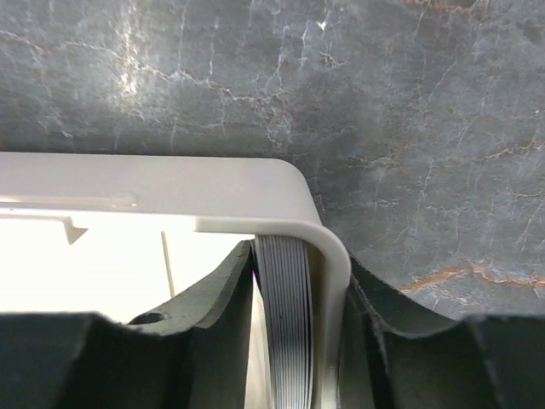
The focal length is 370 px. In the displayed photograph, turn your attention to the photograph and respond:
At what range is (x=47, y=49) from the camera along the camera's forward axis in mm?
136

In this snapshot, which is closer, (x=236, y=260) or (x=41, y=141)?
(x=236, y=260)

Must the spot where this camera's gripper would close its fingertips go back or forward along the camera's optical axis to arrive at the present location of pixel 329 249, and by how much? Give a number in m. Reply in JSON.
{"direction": "back", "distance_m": 0.046}

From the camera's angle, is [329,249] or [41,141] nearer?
[329,249]

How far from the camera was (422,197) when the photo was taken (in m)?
0.155

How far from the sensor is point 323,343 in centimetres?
11.4

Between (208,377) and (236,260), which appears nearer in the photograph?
(208,377)

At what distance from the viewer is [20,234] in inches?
6.66

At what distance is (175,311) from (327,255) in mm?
44

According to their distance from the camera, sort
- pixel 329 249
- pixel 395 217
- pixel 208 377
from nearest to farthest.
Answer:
1. pixel 208 377
2. pixel 329 249
3. pixel 395 217

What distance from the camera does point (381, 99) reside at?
0.455ft

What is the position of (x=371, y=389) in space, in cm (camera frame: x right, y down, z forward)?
(1.9, 3.5, 6.9)

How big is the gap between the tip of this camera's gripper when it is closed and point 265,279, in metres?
0.040

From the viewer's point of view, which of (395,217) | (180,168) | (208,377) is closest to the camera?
(208,377)

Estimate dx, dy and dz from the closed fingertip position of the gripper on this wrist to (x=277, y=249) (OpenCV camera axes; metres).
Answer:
(-0.007, -0.004, -0.040)

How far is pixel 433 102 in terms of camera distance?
0.454ft

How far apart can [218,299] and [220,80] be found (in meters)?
0.085

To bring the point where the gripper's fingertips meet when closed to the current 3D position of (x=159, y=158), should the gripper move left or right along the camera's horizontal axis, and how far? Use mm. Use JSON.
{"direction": "left", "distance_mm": 52}

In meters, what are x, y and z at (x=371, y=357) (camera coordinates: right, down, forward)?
(0.019, 0.029, 0.068)

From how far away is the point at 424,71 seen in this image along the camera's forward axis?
13.4cm

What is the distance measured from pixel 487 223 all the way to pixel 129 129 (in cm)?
15.8

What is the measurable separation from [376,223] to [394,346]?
11.2 cm

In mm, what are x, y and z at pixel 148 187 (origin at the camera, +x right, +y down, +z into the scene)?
(-40, -6, 121)

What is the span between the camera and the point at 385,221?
0.526ft

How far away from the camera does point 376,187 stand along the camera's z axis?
6.04 inches

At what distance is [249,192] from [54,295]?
12.6cm

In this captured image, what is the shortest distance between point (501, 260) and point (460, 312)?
0.111ft
